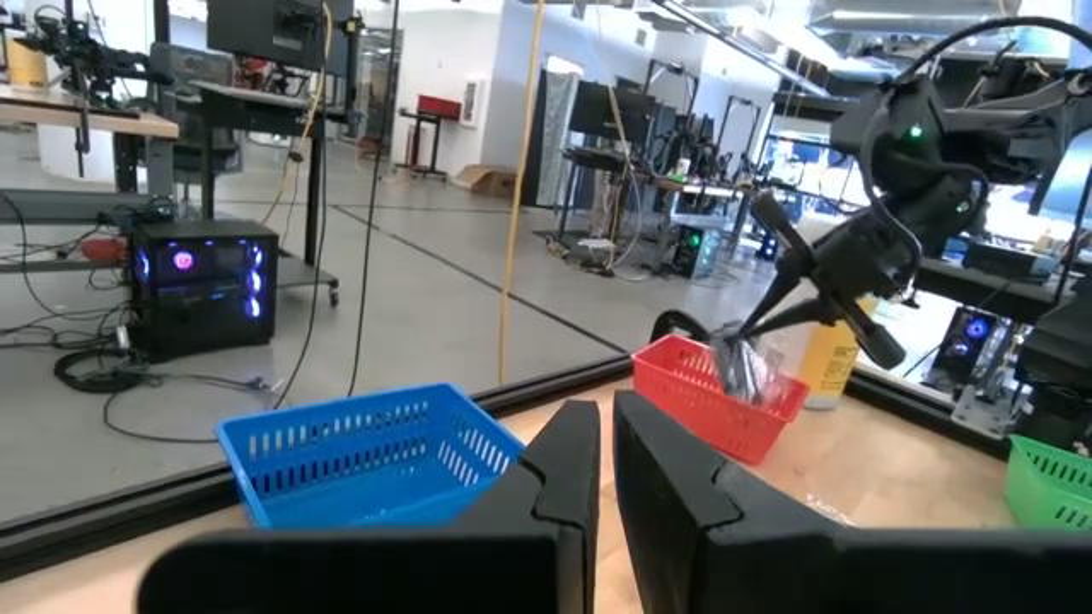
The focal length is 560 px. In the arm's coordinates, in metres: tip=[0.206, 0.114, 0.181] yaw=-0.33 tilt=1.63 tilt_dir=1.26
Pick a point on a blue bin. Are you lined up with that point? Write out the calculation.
Blue bin: pixel (388, 457)
Where the gripper would land if lowered straight down: below the image
Gap right in the image ≈ -0.089 m
Gap up in the image ≈ 0.235 m
Image right, in the arm's axes = (cos(yaw), sin(yaw)) = (cos(-0.33), sin(-0.33)) = (0.946, -0.324)
Image up, in the arm's axes = (-sin(yaw), cos(yaw)) = (0.324, 0.946)
Move = gap right × image right + gap up × image up = -0.089 × (0.946, -0.324) + 0.235 × (0.324, 0.946) = (-0.008, 0.251) m
New position = tip + move = (0.206, 0.114) + (-0.008, 0.251) = (0.198, 0.365) m
Distance to move = √((-0.008)² + 0.251²) = 0.251 m
Lined up (within 0.02 m)? 0.251 ≥ 0.02, so no
